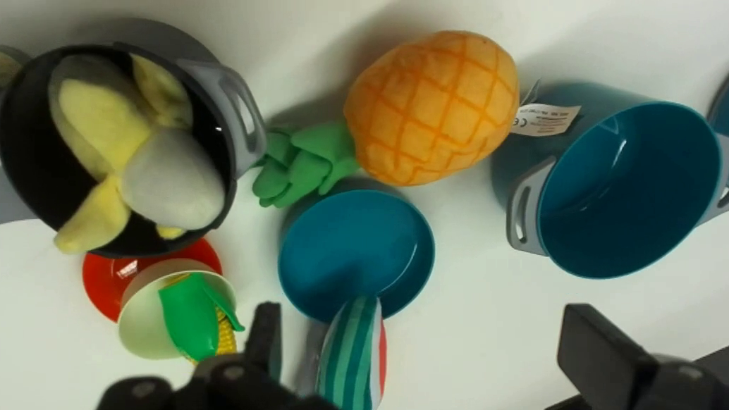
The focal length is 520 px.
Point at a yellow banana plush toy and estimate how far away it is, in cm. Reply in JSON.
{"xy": [104, 126], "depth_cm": 25.5}
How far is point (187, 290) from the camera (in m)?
0.346
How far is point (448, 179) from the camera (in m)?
0.378
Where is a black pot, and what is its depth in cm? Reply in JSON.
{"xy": [27, 169], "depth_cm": 26.8}
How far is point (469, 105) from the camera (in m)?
0.266
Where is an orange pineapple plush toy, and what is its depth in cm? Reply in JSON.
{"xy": [436, 110], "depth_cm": 26.7}
